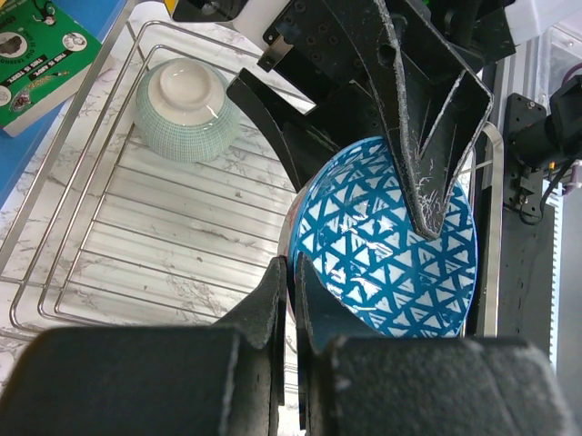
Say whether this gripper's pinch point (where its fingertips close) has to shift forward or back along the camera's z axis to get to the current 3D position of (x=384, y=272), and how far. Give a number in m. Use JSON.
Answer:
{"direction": "forward", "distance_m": 0.050}

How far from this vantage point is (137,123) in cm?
35.5

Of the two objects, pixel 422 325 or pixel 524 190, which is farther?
pixel 524 190

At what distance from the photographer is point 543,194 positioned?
51.9cm

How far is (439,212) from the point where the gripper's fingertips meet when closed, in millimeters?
70

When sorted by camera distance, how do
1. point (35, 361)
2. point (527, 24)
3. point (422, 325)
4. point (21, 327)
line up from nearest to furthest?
point (35, 361) → point (422, 325) → point (527, 24) → point (21, 327)

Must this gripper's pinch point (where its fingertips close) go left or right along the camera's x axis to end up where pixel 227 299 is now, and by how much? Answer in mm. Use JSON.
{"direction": "left", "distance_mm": 70}

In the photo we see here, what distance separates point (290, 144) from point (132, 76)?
29.5 centimetres

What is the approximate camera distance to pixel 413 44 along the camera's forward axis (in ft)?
0.537

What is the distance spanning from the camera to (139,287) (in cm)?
35.6

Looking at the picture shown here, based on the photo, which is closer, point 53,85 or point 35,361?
point 35,361

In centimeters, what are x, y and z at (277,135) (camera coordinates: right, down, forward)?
(-1.1, -5.0, 21.6)

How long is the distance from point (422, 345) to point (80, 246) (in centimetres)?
38.9

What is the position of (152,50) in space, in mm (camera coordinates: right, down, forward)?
(-171, -201, 420)

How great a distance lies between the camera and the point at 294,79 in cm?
22.5

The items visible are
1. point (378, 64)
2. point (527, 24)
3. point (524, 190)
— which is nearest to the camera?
point (378, 64)

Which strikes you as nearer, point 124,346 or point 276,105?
point 124,346

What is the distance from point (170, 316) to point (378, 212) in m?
0.256

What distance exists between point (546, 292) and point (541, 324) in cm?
4.7

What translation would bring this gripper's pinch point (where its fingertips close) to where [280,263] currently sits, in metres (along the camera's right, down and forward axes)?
(-0.004, -0.002, -0.017)

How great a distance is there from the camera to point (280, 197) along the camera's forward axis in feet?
1.383

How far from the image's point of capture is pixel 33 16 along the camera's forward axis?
0.360 meters

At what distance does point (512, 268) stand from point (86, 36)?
0.583 metres

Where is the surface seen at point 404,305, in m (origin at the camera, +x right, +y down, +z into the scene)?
(0.059, 0.047, 0.194)

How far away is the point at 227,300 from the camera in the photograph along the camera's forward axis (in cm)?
37.7

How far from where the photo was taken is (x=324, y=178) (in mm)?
160

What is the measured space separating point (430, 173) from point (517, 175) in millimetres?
437
